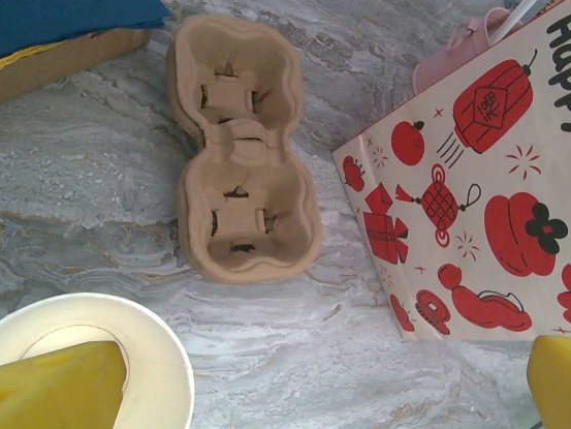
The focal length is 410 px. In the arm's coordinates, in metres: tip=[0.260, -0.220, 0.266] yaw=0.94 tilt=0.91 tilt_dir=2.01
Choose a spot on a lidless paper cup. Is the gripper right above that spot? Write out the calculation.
Lidless paper cup: at (163, 358)
Where the gripper would land: (147, 348)
Gap right in the image ≈ -0.010 m (measured in the arm's xy plane; from this camera angle, the point appears right of the landing spot)
Gap up in the image ≈ -0.003 m
Image right, in the arm's axes = (cos(yaw), sin(yaw)) = (cos(0.94), sin(0.94)) = (0.590, 0.808)
Image up, in the arm's axes = (-sin(yaw), cos(yaw)) = (-0.808, 0.590)
Move = gap right * image right + gap up * image up = -0.010 * (0.590, 0.808) + (-0.003) * (-0.808, 0.590) = (-0.003, -0.010) m
New position = tip + move = (0.260, -0.220) + (-0.003, -0.010) = (0.257, -0.230) m
Length of the move = sqrt((-0.003)^2 + (-0.010)^2) = 0.010 m
Lined up (within 0.02 m)? 0.010 < 0.02, so yes
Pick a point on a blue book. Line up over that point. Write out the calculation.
Blue book: at (55, 3)
Where the gripper would land: (147, 348)
Gap right in the image ≈ -0.094 m
Gap up in the image ≈ 0.211 m
Image right, in the arm's axes = (cos(yaw), sin(yaw)) = (cos(0.94), sin(0.94)) = (0.590, 0.808)
Image up, in the arm's axes = (-sin(yaw), cos(yaw)) = (-0.808, 0.590)
Move = gap right * image right + gap up * image up = -0.094 * (0.590, 0.808) + 0.211 * (-0.808, 0.590) = (-0.226, 0.049) m
New position = tip + move = (0.260, -0.220) + (-0.226, 0.049) = (0.034, -0.171) m
Length of the move = sqrt((-0.226)^2 + 0.049^2) = 0.231 m
Lined up to begin with (within 0.02 m)? 0.231 >= 0.02, so no
